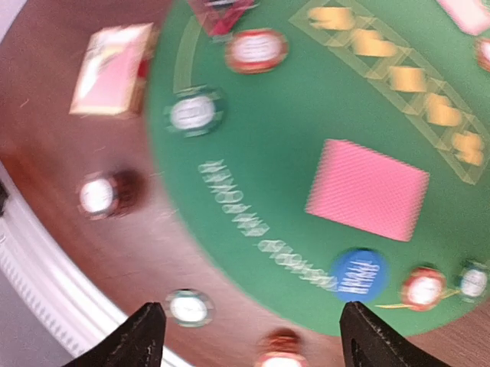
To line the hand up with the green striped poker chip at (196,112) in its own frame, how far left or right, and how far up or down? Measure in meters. left by 0.045m, up by 0.057m
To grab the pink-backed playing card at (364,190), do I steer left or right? right
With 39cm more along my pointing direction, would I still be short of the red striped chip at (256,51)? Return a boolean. false
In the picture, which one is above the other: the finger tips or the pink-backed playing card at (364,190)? the pink-backed playing card at (364,190)
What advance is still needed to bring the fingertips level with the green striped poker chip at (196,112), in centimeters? about 14.7cm
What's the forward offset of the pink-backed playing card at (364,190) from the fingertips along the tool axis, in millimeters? about 115mm
